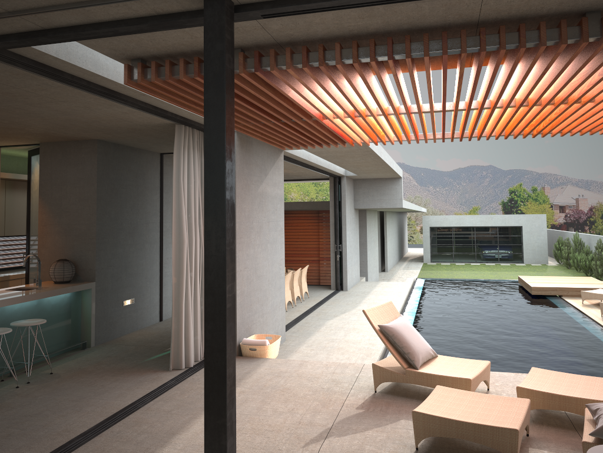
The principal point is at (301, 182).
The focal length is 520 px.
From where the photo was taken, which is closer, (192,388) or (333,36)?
(333,36)

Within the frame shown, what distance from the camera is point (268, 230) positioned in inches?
322

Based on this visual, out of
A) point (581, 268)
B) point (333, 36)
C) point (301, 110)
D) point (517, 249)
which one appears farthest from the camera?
point (517, 249)

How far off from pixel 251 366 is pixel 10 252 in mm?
5742

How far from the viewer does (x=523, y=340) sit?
8747 millimetres

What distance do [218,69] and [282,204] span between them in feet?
20.8

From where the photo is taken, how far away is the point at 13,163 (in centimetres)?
943

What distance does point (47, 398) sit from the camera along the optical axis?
523cm

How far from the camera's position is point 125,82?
3765mm

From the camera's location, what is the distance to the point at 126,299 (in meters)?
8.13

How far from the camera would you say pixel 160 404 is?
5063mm

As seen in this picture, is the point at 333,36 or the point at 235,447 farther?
the point at 333,36

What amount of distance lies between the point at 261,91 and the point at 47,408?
143 inches

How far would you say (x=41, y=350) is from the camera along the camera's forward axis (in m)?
6.07

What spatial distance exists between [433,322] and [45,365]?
699 centimetres

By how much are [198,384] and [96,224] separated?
3.04 meters

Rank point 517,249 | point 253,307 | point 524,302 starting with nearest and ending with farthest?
point 253,307 < point 524,302 < point 517,249

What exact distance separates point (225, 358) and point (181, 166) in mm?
4044

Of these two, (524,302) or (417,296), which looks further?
(417,296)

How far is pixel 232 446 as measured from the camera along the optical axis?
2.64m

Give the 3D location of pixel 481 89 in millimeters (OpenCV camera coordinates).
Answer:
(1585, -816, 4584)

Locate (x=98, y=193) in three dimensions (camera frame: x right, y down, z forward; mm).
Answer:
(-2950, 151, 7544)

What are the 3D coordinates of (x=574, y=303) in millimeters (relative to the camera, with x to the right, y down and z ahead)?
(6402, 2827, 12206)
